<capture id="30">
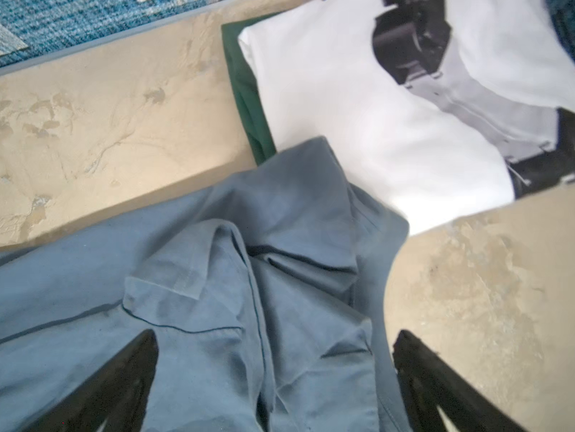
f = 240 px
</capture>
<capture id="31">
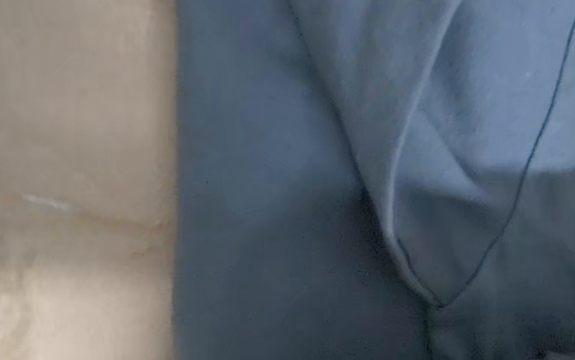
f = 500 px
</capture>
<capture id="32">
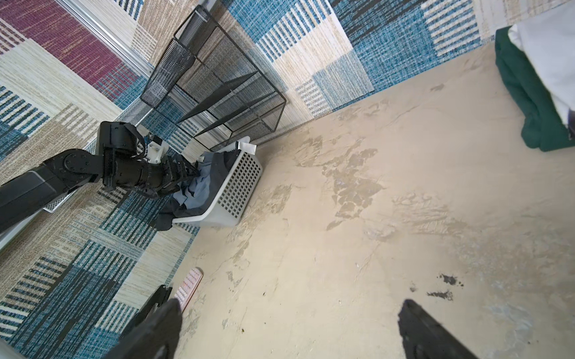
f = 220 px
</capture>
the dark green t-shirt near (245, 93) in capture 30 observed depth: 21.1 cm.
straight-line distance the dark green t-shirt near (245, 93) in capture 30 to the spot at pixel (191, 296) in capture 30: 16.2 cm.
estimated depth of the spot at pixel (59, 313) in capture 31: 14.1 cm.
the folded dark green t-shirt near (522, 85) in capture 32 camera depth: 27.5 cm.
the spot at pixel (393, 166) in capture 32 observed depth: 38.0 cm.
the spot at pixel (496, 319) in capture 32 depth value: 20.1 cm.
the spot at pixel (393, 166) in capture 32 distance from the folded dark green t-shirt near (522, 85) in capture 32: 17.9 cm.
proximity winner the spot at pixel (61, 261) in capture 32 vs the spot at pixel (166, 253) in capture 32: The spot at pixel (61, 261) in capture 32.
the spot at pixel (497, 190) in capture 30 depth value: 17.8 cm.
